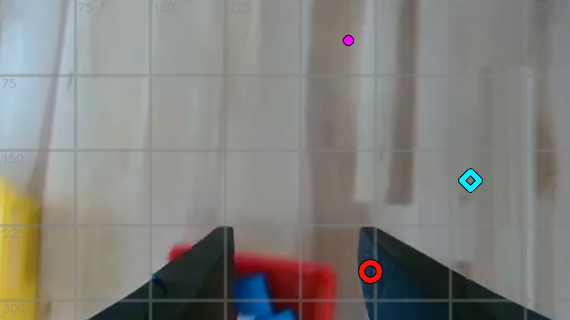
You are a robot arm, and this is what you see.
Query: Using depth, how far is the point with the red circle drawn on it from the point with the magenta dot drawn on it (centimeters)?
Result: 28.5 centimetres
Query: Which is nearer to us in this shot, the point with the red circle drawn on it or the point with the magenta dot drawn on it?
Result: The point with the red circle drawn on it
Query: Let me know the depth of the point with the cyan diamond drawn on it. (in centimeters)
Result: 32.8 centimetres
